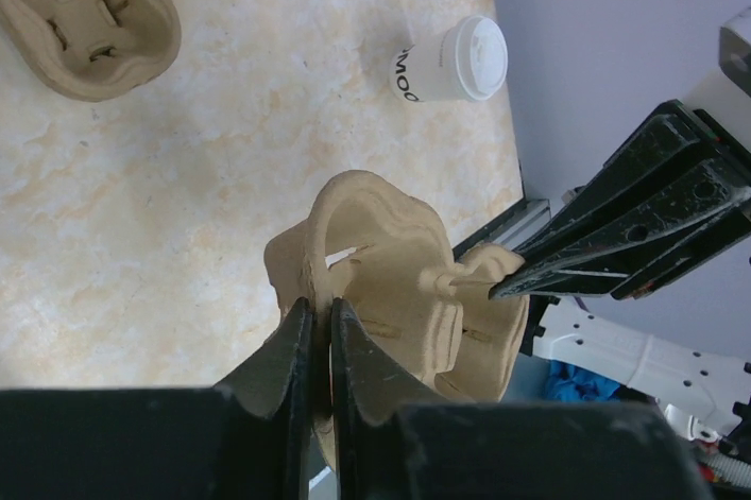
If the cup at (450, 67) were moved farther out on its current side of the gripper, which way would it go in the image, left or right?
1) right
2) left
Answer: 1
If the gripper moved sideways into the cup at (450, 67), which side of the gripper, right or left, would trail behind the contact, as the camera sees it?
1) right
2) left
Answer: 2
